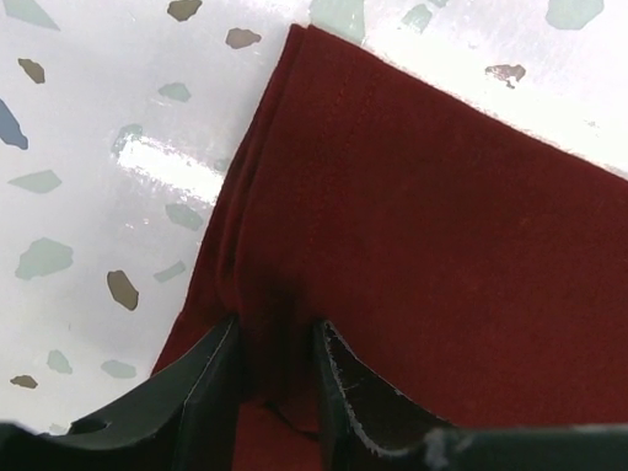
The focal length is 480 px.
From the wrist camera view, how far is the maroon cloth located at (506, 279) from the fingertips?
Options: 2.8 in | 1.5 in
2.8 in
